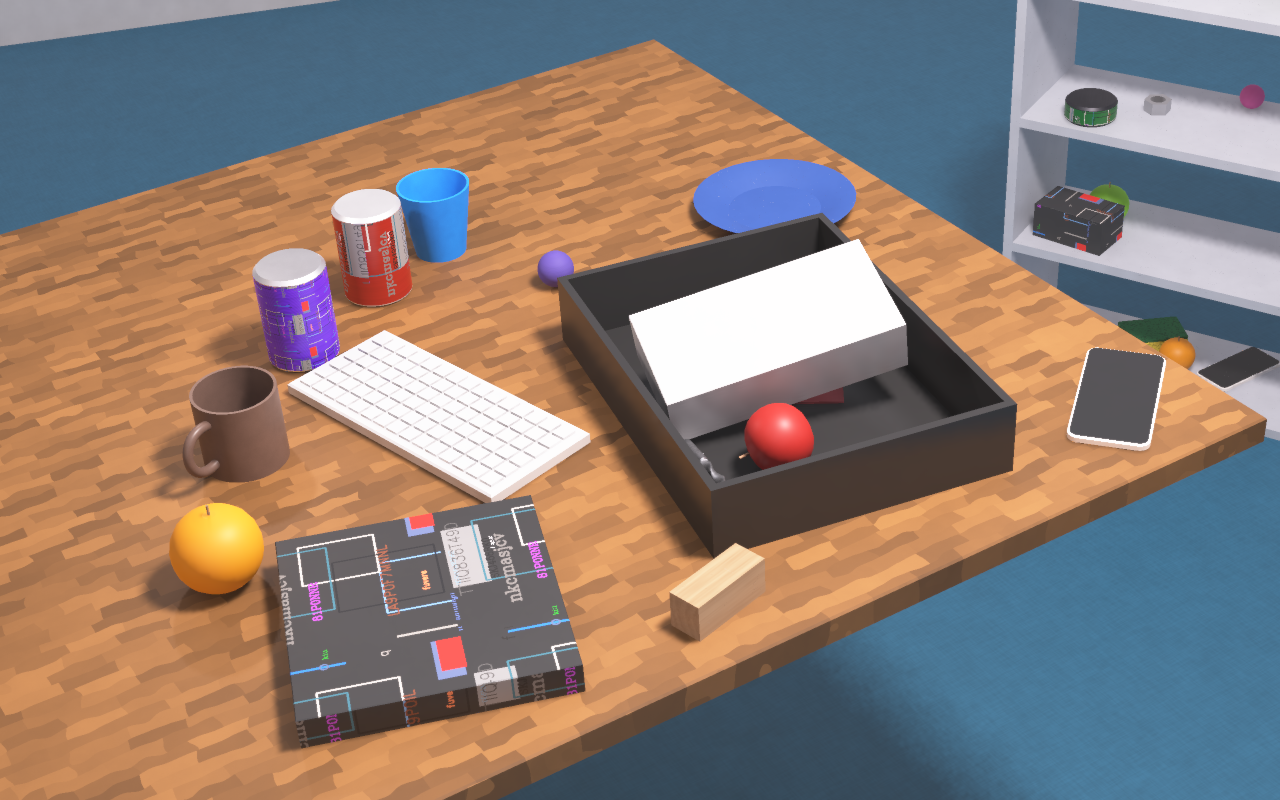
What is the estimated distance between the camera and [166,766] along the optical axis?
149.5 centimetres

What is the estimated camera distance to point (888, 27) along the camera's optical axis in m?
4.712

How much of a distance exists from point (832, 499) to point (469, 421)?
1.230 ft

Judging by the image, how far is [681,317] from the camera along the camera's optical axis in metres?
1.816

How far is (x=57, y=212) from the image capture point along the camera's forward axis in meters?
4.147

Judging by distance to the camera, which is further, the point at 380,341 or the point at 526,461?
the point at 380,341

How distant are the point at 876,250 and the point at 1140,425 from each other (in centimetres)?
42.1

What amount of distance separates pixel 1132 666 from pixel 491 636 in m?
1.495

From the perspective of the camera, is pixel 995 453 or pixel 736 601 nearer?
pixel 736 601

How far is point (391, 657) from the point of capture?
5.055 feet

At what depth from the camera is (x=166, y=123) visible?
14.732 feet

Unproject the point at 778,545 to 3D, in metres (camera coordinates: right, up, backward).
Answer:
(0.123, -0.129, -1.680)

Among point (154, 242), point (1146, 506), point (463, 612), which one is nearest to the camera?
point (463, 612)

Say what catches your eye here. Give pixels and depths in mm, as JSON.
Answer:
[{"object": "cup", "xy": [436, 212], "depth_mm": 2083}, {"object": "keyboard", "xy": [439, 416], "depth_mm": 1847}]

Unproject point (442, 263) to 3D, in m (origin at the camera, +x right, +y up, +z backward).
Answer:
(-0.221, 0.153, -2.128)

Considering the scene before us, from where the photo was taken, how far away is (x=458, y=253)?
2.133 meters

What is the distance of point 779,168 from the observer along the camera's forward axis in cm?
224.0

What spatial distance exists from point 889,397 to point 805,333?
0.129 metres
